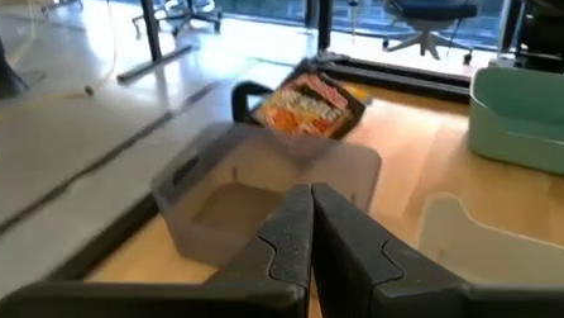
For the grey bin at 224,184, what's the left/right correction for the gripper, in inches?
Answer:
Something like 2.6 inches to the left.
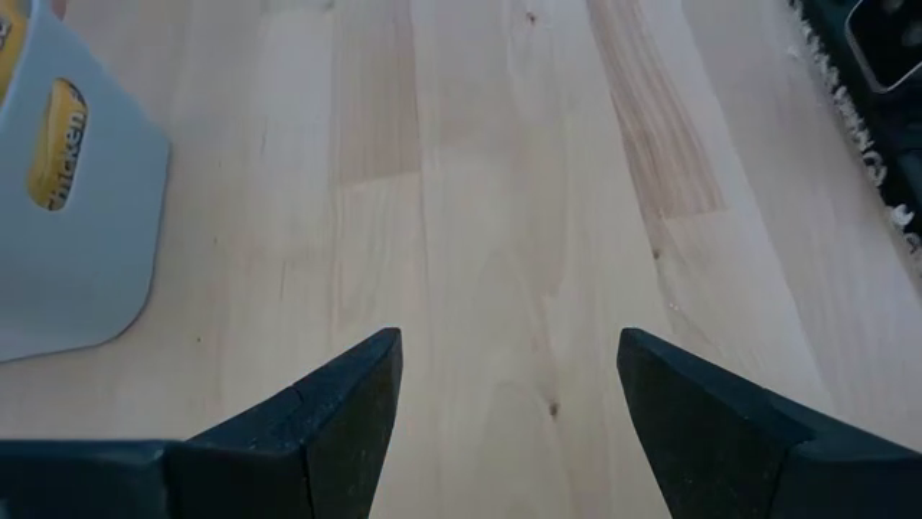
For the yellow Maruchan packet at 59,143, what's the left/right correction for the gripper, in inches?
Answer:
Something like 6.6 inches to the left.
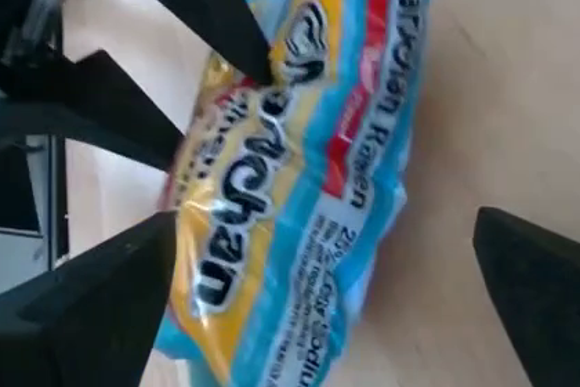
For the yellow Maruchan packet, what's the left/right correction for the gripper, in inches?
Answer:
Something like 0.4 inches to the left.
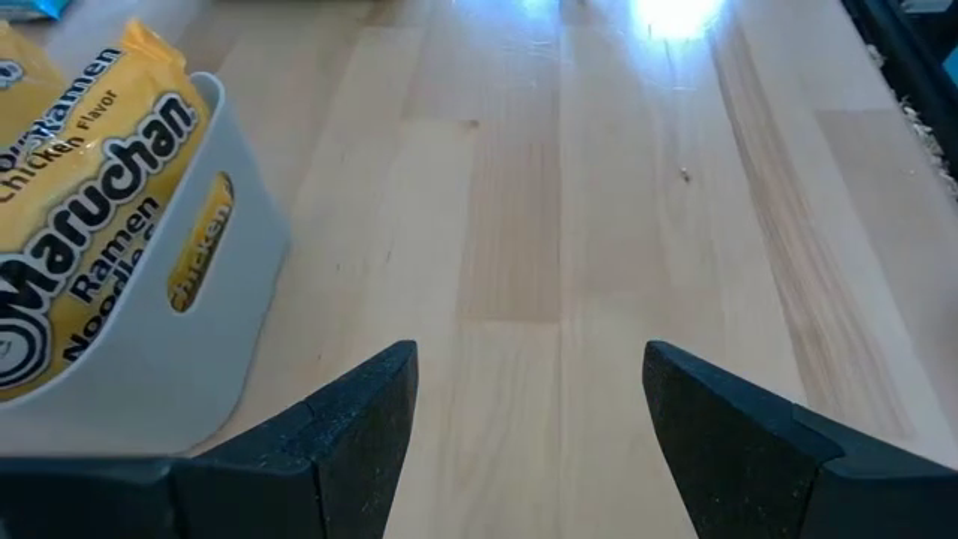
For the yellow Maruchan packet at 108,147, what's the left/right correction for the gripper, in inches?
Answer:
Something like 4.6 inches to the left.
